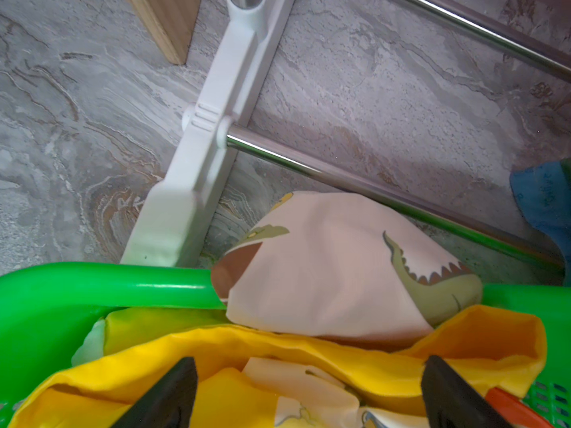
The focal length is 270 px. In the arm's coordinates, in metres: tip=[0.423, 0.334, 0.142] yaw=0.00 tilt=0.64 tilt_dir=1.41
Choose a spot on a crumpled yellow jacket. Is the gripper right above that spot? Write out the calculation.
Crumpled yellow jacket: at (212, 348)
Spot straight below the gripper: (302, 356)
Offset right in the picture ≈ -0.042 m
Offset up in the picture ≈ -0.003 m
Picture right, in the arm's axes = (cos(yaw), sin(yaw)) = (cos(0.00), sin(0.00)) = (1.000, 0.000)
Picture up, in the arm's axes = (-sin(yaw), cos(yaw)) = (0.000, 1.000)
Move = offset right * picture right + offset up * picture up = -0.042 * (1.000, 0.000) + (-0.003) * (0.000, 1.000) = (-0.042, -0.003) m
Goal = tip + move = (0.423, 0.334) + (-0.042, -0.003) = (0.381, 0.331) m
Length of the move = sqrt((-0.042)^2 + (-0.003)^2) = 0.042 m
Lined up (within 0.02 m)? 0.042 >= 0.02, so no
